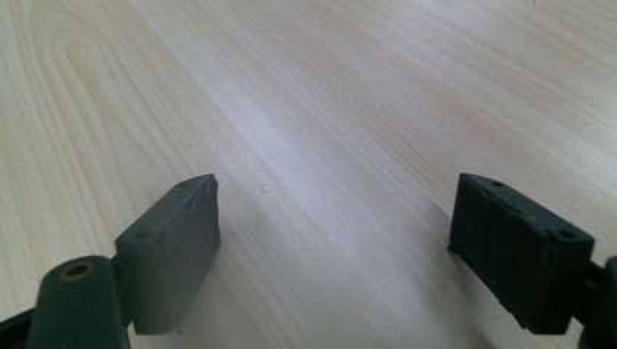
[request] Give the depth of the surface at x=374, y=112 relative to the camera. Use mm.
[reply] 131 millimetres
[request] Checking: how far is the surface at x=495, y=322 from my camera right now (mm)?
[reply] 93 millimetres
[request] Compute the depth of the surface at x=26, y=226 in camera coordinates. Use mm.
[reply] 107 millimetres
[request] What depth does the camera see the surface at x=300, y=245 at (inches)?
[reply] 4.1 inches
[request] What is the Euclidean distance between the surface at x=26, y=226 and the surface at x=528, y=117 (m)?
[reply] 0.193 metres
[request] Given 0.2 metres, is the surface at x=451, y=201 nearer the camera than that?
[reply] yes
